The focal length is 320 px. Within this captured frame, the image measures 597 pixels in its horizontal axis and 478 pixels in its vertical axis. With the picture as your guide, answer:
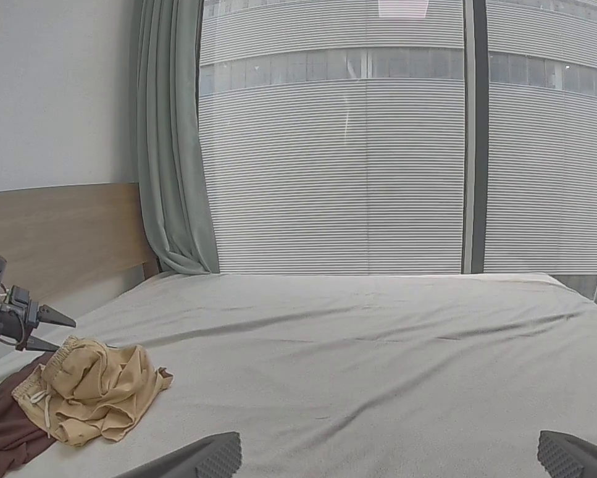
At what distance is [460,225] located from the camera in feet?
4.775

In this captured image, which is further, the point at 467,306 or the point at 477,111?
the point at 477,111

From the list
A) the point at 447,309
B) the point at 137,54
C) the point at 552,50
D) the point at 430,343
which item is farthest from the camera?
the point at 137,54

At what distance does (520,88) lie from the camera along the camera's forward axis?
1184mm

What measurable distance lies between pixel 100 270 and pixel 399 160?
56.91 inches

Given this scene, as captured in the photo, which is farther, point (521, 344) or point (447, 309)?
point (447, 309)

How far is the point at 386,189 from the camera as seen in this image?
1528mm

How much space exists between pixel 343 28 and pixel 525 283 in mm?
1506

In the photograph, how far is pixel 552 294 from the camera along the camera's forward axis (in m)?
0.941

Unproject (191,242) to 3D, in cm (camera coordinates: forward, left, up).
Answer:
(164.8, 54.2, -1.1)

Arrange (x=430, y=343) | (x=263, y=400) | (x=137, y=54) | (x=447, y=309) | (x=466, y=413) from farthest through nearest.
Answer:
(x=137, y=54) → (x=447, y=309) → (x=430, y=343) → (x=263, y=400) → (x=466, y=413)

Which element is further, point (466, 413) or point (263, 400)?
point (263, 400)

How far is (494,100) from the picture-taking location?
1226 millimetres

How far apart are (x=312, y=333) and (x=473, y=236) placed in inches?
36.82

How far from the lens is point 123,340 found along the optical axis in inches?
35.53

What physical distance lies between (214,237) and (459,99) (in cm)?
140.8

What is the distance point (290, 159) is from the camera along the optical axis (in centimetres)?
162.7

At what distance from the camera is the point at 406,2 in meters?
1.383

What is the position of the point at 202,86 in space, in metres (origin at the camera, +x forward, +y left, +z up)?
(1.700, 0.546, 0.815)

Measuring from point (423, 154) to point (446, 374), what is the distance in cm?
116.8

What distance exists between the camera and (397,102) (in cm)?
146.3

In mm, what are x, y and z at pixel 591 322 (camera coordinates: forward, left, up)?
(681, -881, -240)

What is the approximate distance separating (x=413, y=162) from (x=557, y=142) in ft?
2.347
